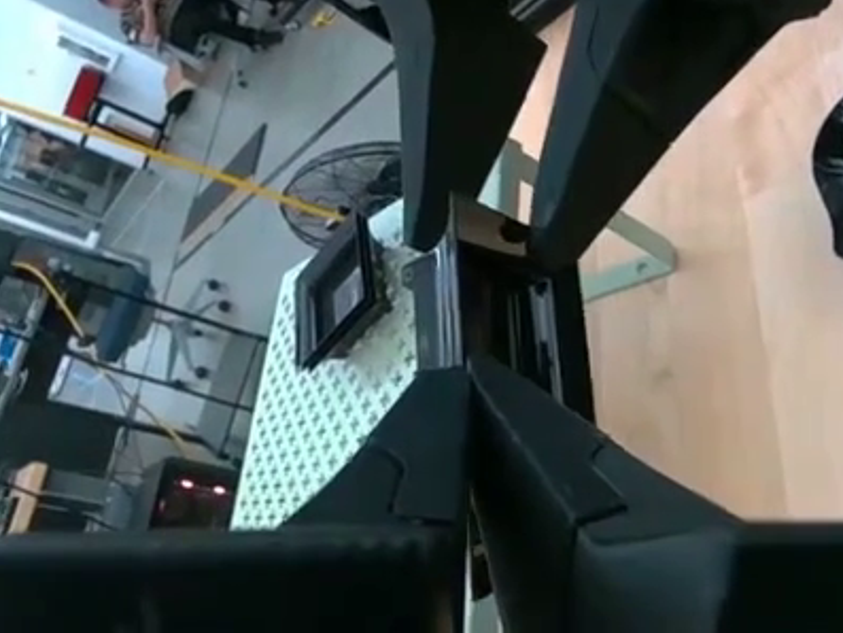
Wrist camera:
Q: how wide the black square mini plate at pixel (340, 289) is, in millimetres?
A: 63 mm
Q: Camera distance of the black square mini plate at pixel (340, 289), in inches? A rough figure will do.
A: 13 in
